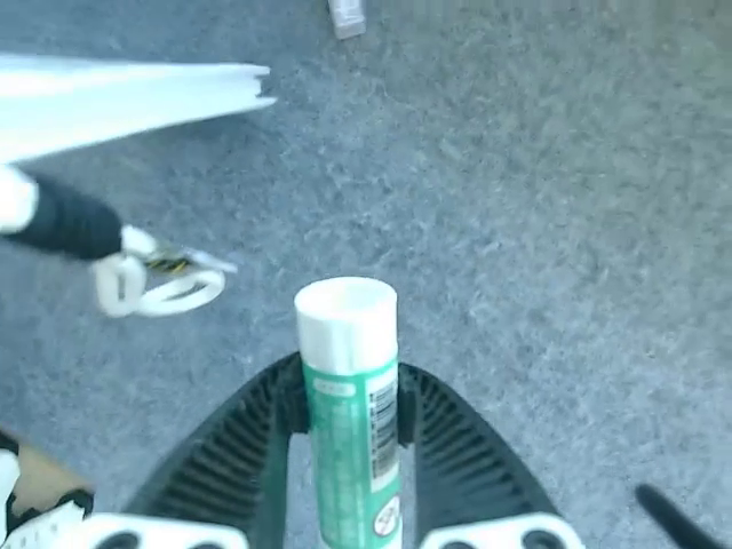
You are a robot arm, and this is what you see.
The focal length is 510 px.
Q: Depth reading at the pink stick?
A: I don't see any pink stick in this image.
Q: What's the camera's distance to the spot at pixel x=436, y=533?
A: 79 mm
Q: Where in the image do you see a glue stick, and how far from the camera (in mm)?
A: x=349, y=400, 113 mm
